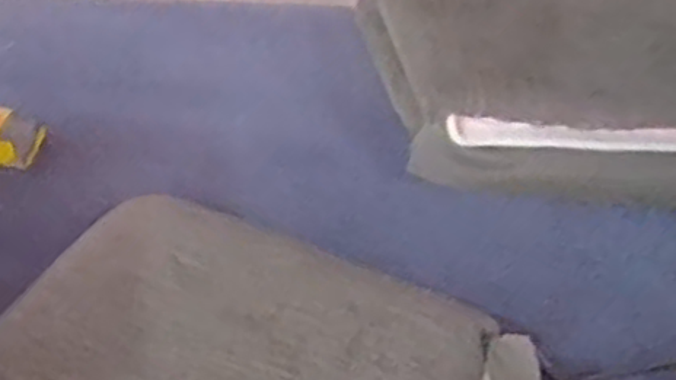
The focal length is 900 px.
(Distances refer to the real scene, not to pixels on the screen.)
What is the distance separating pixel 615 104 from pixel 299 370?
21.61 inches

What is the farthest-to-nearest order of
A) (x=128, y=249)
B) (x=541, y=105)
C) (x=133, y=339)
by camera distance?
(x=541, y=105) > (x=128, y=249) > (x=133, y=339)

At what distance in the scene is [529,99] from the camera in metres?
1.036

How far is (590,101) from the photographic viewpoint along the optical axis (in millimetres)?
1048

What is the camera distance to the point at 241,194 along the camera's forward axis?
1.042m

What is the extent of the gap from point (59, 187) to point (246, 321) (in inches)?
13.70

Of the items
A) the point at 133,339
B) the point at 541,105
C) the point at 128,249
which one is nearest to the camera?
the point at 133,339

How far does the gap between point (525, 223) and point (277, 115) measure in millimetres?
328

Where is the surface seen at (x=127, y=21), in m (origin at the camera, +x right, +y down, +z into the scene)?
(-0.264, -0.212, 1.122)

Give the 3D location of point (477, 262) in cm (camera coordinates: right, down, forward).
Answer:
(16.4, 8.7, 107.1)

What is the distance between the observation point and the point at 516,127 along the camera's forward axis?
1029mm

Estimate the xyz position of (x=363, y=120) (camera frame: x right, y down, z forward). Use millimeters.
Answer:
(32, -89, 1158)

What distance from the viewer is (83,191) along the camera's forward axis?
979 millimetres

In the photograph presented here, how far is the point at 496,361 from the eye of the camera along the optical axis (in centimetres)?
76.9

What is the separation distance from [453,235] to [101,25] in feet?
1.656

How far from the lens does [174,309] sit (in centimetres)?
73.7

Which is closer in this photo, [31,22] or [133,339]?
[133,339]

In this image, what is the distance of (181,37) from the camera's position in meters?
1.126

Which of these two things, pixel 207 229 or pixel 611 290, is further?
pixel 611 290

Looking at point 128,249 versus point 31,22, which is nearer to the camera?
point 128,249

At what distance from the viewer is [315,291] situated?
780mm

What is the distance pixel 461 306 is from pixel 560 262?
0.317 metres

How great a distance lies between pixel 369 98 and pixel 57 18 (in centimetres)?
41.6
